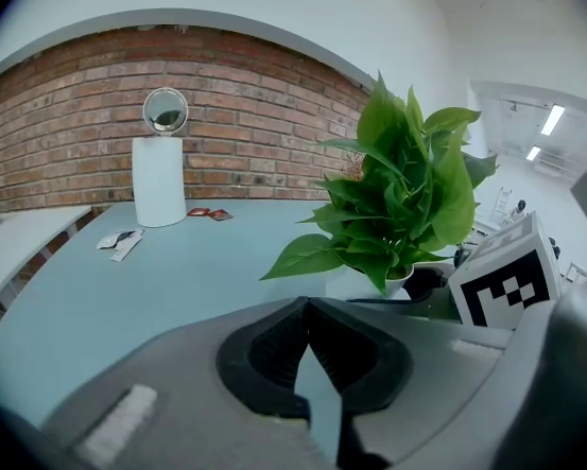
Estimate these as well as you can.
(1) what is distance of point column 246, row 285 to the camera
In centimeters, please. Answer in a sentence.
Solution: The estimated depth of point column 246, row 285 from the camera is 23.1 cm.
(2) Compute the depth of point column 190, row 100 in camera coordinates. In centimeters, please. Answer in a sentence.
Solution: Point column 190, row 100 appears at a camera distance of 39.5 cm.
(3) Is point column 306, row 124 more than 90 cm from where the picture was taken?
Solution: Nope
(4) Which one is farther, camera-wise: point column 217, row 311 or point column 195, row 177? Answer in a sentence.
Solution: Of point column 217, row 311 and point column 195, row 177, the camera is farther from point column 195, row 177.
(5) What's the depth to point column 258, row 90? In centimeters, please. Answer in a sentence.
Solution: From the viewpoint of this photo, point column 258, row 90 is 46.9 cm away.
